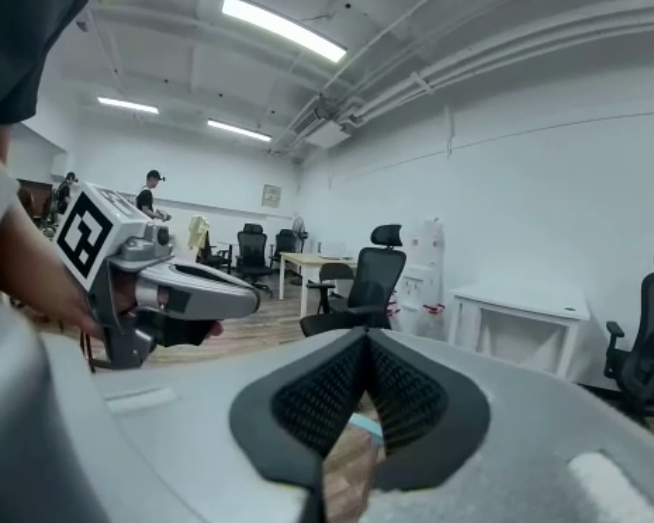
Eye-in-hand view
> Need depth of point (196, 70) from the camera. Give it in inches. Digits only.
89.4
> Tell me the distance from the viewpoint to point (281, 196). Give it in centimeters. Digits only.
521.5
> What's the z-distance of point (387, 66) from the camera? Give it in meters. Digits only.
1.741
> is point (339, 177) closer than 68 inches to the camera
nope
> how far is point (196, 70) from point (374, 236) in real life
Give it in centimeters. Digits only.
364.1
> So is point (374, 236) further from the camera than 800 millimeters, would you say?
yep
